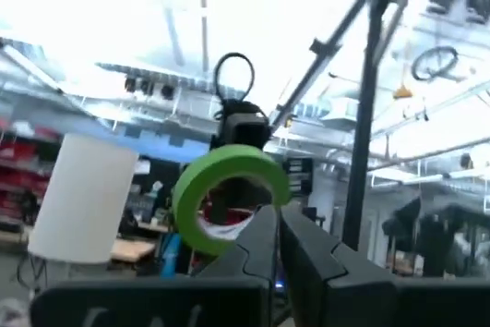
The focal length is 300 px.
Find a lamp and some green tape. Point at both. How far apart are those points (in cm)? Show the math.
Lamp: at (76, 229), depth ≈ 58.6 cm
Green tape: at (233, 161), depth ≈ 27.6 cm
Difference in the image plane ≈ 35.4 cm
Depth difference = 58.6 − 27.6 = 31.0 cm
Straight-line distance = √(difference in the image plane² + depth difference²) = √(35.4² + 31.0²) = 47.1 cm
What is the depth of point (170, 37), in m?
3.443
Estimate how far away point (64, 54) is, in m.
3.963
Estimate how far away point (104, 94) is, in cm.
460.1
